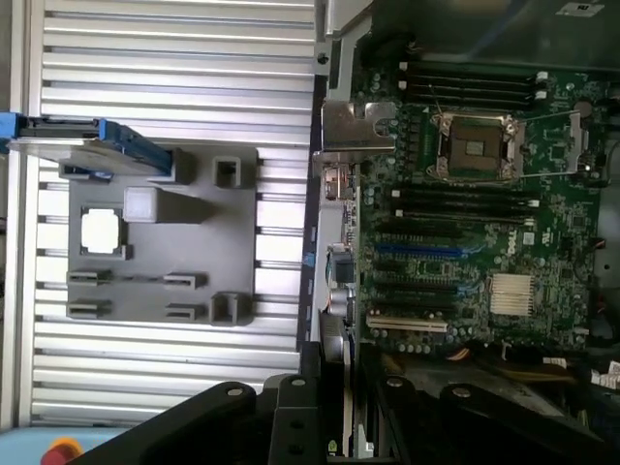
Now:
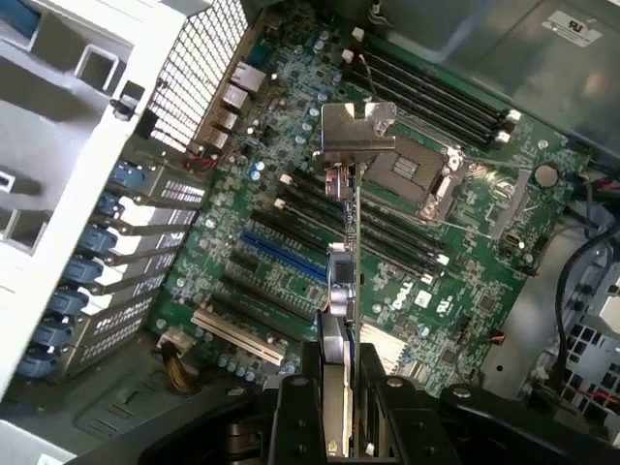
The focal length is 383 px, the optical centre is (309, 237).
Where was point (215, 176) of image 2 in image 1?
hidden
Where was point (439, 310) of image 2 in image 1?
[544, 242]
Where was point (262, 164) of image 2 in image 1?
[371, 190]
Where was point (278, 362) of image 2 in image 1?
[444, 330]
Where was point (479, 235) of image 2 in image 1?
[550, 175]
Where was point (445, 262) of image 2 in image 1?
[536, 204]
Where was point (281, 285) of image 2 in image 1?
[420, 273]
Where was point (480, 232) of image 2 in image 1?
[550, 172]
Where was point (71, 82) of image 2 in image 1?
[200, 191]
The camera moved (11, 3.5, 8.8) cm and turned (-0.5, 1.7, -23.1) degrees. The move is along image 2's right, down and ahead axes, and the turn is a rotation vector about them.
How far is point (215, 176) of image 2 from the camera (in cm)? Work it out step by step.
In image 1: hidden, so can't triangulate
Depth ≈ 33.3 cm
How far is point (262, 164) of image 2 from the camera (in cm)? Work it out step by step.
In image 1: (371, 190)
Lens distortion: small
Corrected for the turn = (371, 190) rotated by (0.5, -1.7, 23.1) degrees = (374, 213)
Disparity in x = 374 - 262 = 112 px
Pixels from centre = 374 - 309 = 65 px
Depth = (focal length · move right - pixels from centre · move ahead) / disparity = (383 · 11 - 65 · 8.8) / 112 = (4213 - 572) / 112 = 3641 / 112 = 32.5 cm
